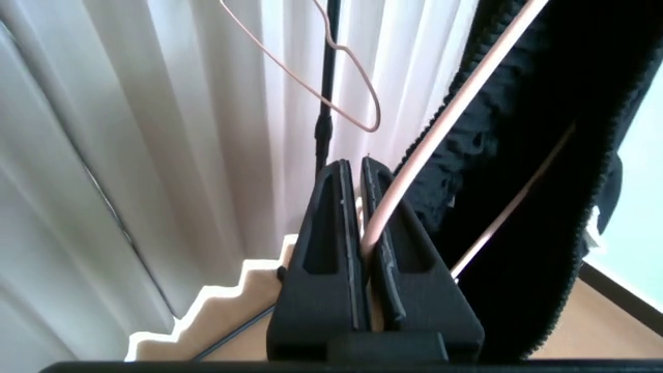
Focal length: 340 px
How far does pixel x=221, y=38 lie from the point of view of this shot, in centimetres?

63.8 cm

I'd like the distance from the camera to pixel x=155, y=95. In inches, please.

24.9 in

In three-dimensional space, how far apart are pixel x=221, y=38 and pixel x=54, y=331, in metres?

0.796 m

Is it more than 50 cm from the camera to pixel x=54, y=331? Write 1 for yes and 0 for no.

1

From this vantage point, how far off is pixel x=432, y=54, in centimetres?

111.5 cm

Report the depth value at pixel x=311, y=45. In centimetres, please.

78.6 cm

